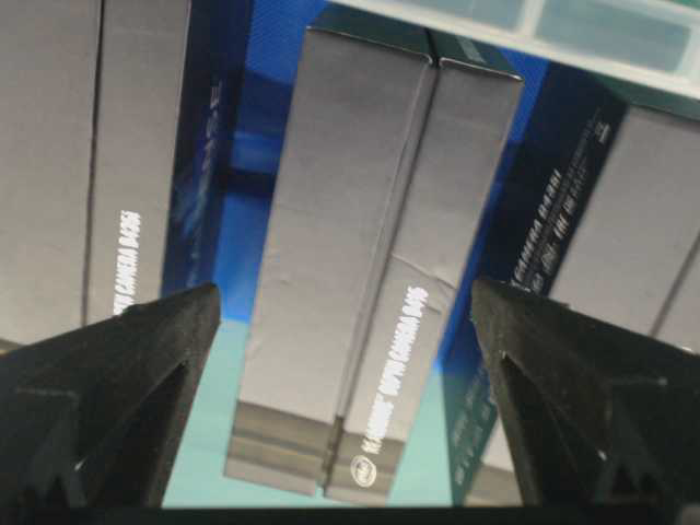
Prompt: Check whether the spot at pixel (314, 68) lies at a greater depth than the spot at pixel (499, 396).
[A] Yes
[B] No
Response: A

Prompt: The spot at pixel (645, 431) is it farther from camera than the spot at pixel (16, 190)?
[A] No
[B] Yes
Response: A

Prompt: In this picture, how far from the camera is the spot at pixel (555, 467)?
[A] 5 in
[B] 8 in
Response: A

Prompt: How far away does the spot at pixel (691, 361) sit from the point where this was shot?
[A] 4 in
[B] 6 in
[C] 2 in
[D] 3 in
Response: A

Prompt: Give the depth of the spot at pixel (669, 438) relative to the camera. A rough figure will do.
Response: 3 in.

Prompt: Determine the distance from the spot at pixel (314, 68) to the spot at pixel (645, 431).
[A] 7 in
[B] 5 in
[C] 3 in
Response: B

